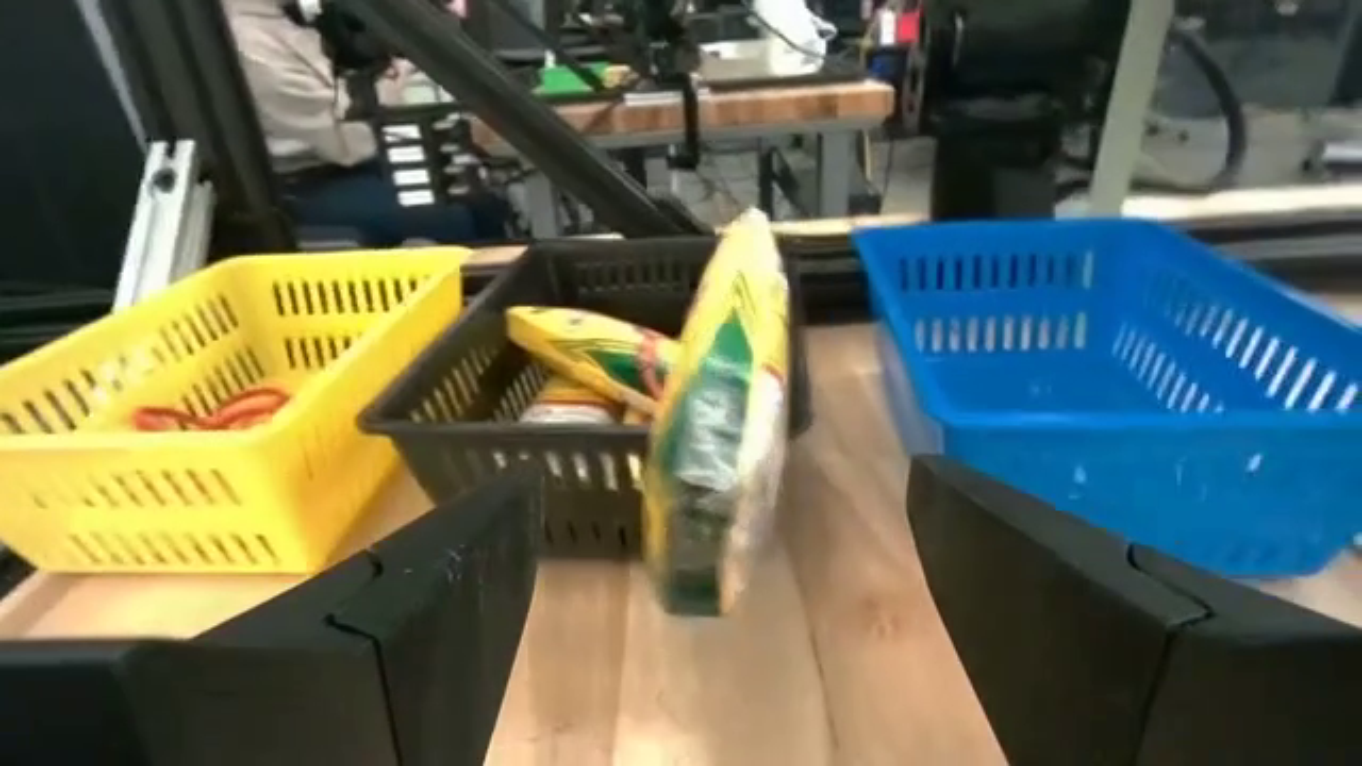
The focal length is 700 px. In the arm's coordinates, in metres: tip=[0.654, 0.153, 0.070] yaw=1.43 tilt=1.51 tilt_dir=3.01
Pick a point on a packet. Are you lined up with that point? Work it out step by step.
Packet: pixel (713, 418)
Going straight down, the gripper lands at: (745, 495)
Gap right in the image: about -0.004 m
Gap up in the image: about 0.014 m
Image right, in the arm's axes = (cos(yaw), sin(yaw)) = (cos(1.43), sin(1.43)) = (0.140, 0.990)
Image up, in the arm's axes = (-sin(yaw), cos(yaw)) = (-0.990, 0.140)
Move = gap right * image right + gap up * image up = -0.004 * (0.140, 0.990) + 0.014 * (-0.990, 0.140) = (-0.014, -0.002) m
New position = tip + move = (0.654, 0.153) + (-0.014, -0.002) = (0.640, 0.151) m
Distance to move = sqrt((-0.014)^2 + (-0.002)^2) = 0.014 m
Lined up (within 0.02 m)? 0.014 < 0.02, so yes
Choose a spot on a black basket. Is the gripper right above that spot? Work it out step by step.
Black basket: pixel (575, 437)
Going straight down, the gripper lands at: (745, 495)
Gap right in the image: about -0.038 m
Gap up in the image: about 0.053 m
Image right, in the arm's axes = (cos(yaw), sin(yaw)) = (cos(1.43), sin(1.43)) = (0.140, 0.990)
Image up, in the arm's axes = (-sin(yaw), cos(yaw)) = (-0.990, 0.140)
Move = gap right * image right + gap up * image up = -0.038 * (0.140, 0.990) + 0.053 * (-0.990, 0.140) = (-0.058, -0.030) m
New position = tip + move = (0.654, 0.153) + (-0.058, -0.030) = (0.596, 0.123) m
Distance to move = sqrt((-0.058)^2 + (-0.030)^2) = 0.065 m
Lined up (within 0.02 m)? 0.065 >= 0.02, so no
